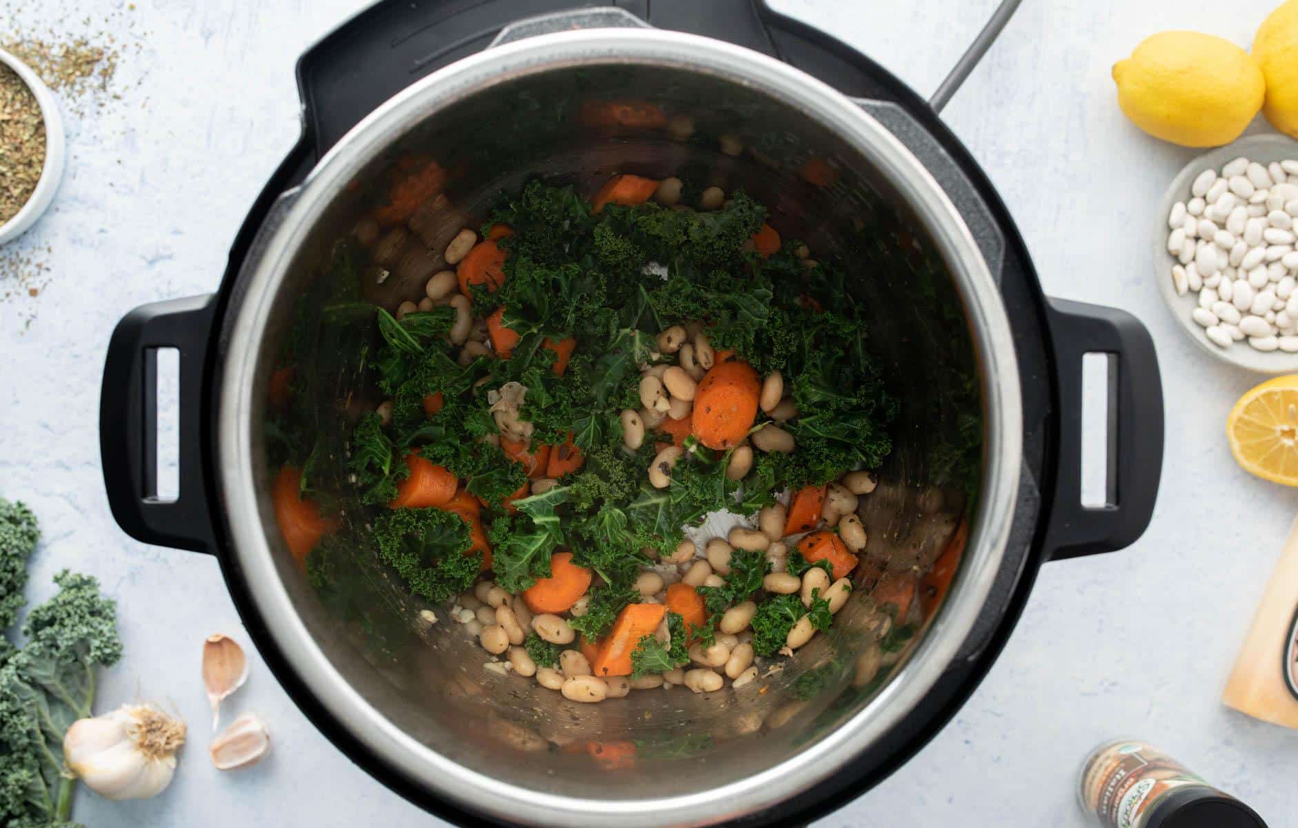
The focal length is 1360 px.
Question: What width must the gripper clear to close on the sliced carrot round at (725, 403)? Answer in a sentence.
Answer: From the image, the width of the sliced carrot round at (725, 403) is estimated at 2.8cm.

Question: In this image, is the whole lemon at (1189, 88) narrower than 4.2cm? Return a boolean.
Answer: false

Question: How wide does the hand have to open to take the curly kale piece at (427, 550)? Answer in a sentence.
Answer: Side to side, the width of the curly kale piece at (427, 550) is about 3.7cm.

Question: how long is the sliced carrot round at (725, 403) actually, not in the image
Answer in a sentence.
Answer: The true length of the sliced carrot round at (725, 403), not its pixel size, is 4.0cm.

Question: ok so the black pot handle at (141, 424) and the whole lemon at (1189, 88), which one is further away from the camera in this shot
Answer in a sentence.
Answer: In terms of distance to the camera, between the black pot handle at (141, 424) and the whole lemon at (1189, 88) the larger belongs to the whole lemon.

